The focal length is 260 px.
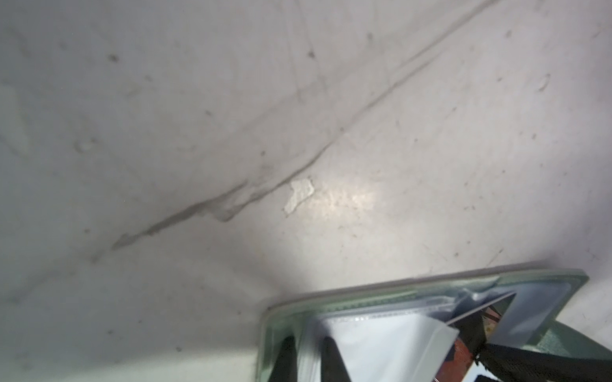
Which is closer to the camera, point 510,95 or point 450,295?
point 510,95

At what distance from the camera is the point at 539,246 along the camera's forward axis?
4.52 inches

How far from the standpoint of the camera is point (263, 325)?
8.7cm

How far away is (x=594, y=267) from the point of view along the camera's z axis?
0.143m

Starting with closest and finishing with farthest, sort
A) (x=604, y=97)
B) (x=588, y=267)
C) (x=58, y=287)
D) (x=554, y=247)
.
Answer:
1. (x=58, y=287)
2. (x=604, y=97)
3. (x=554, y=247)
4. (x=588, y=267)

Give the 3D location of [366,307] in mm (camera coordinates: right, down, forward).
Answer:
(23, 41, 96)

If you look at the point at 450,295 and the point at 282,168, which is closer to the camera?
the point at 282,168

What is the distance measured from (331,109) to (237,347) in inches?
3.10

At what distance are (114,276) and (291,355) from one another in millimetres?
53

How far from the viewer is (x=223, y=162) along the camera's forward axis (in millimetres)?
60

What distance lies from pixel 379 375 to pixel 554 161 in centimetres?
10.9

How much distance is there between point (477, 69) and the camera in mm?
67

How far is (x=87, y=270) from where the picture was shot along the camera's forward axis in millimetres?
63

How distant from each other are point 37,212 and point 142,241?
0.019 m

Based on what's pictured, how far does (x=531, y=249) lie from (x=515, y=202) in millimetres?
37

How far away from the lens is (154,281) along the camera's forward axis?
69 mm

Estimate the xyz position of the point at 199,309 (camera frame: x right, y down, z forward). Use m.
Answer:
(-0.031, 0.032, 0.077)

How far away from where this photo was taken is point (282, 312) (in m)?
0.086

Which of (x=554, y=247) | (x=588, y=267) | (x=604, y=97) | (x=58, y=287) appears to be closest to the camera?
(x=58, y=287)

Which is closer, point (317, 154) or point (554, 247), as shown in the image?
point (317, 154)

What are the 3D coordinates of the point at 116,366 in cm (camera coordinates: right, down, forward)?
(-5.6, 4.9, 7.8)

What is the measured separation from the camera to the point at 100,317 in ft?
0.228

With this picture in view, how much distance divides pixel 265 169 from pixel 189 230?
2.3cm
